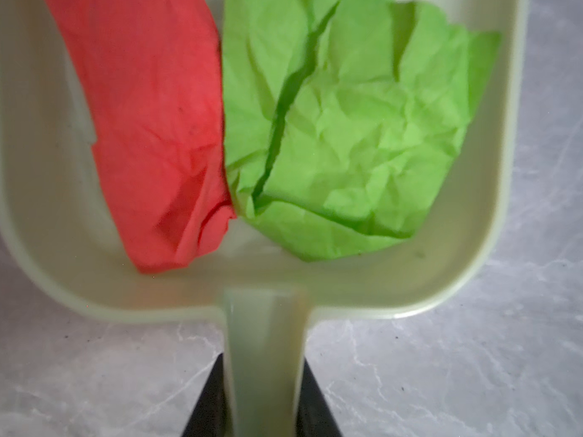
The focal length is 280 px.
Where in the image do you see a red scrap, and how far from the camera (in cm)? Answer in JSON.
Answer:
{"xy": [151, 112], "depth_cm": 6.5}

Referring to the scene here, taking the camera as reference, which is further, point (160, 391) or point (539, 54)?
point (160, 391)

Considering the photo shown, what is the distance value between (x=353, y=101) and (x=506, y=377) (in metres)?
0.154

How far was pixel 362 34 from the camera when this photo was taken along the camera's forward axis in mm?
66

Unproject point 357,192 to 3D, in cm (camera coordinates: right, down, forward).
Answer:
(1.7, -0.7, 7.7)

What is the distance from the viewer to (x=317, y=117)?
0.071m

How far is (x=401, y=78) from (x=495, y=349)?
0.138 metres

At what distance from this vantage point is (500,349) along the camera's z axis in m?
0.147

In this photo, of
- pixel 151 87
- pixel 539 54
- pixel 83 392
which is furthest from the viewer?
pixel 83 392

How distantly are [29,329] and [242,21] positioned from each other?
0.541 ft

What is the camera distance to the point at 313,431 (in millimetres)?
68

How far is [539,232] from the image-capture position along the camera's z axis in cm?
13.4

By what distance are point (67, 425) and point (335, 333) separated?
15.0 centimetres

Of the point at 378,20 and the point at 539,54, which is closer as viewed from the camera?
the point at 378,20

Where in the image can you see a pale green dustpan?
(19,222)

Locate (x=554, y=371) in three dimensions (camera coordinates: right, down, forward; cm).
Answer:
(12.3, 6.7, 15.1)

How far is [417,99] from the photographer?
0.224 feet

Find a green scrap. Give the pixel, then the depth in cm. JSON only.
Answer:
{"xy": [347, 126], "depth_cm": 7.2}

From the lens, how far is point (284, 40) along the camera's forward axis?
0.218 feet

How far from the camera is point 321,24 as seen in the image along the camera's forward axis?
67 millimetres
